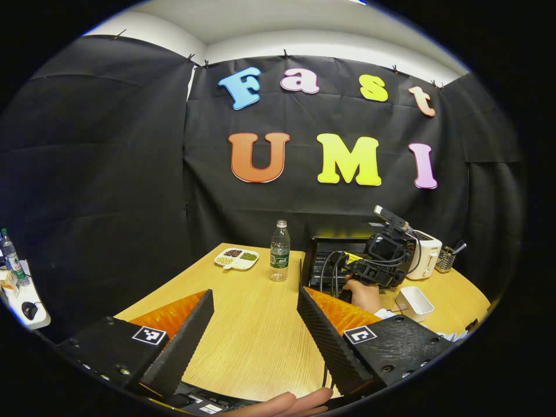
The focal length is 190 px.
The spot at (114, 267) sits 521 millimeters from the camera.
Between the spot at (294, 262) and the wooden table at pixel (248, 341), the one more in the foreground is the wooden table at pixel (248, 341).
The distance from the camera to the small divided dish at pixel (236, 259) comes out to 635 millimeters.
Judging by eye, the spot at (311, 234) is 474 millimeters from the camera.
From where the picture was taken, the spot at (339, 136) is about 851 millimeters away.
